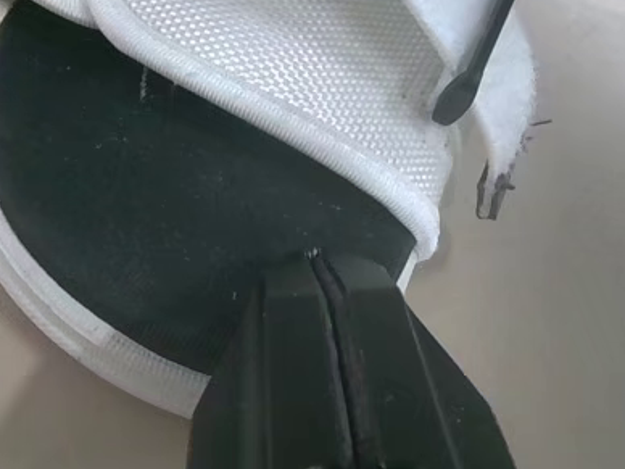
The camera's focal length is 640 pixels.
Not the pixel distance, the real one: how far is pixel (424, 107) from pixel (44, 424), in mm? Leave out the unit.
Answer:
83
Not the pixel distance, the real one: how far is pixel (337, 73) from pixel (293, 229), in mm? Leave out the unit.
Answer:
29
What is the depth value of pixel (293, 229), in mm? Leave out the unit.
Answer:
103
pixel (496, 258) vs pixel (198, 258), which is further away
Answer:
pixel (496, 258)
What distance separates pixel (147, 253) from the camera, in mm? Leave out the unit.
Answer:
97
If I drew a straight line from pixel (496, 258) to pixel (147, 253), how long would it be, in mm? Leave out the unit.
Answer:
87
